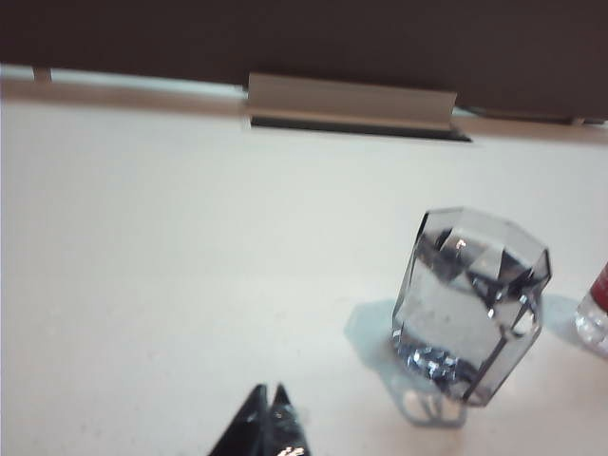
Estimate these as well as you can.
tcp to the bottle along the approach axis, how far
A rough figure will do.
approx. 21cm

